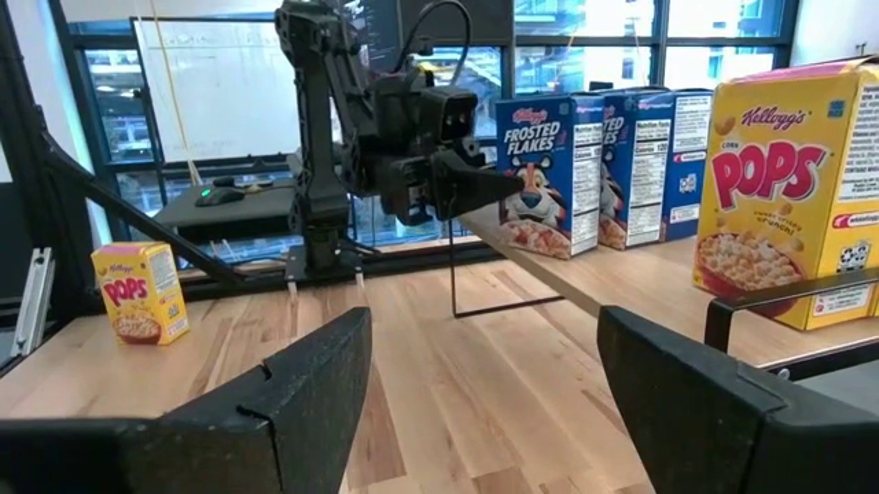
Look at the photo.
Operator: the yellow cereal box seen at <135, 268> vs the carton seen at <639, 109>, which is further away
Robot: the yellow cereal box
Operator: Tell me the actual length of the yellow cereal box seen at <135, 268>.
Robot: 12.9 centimetres
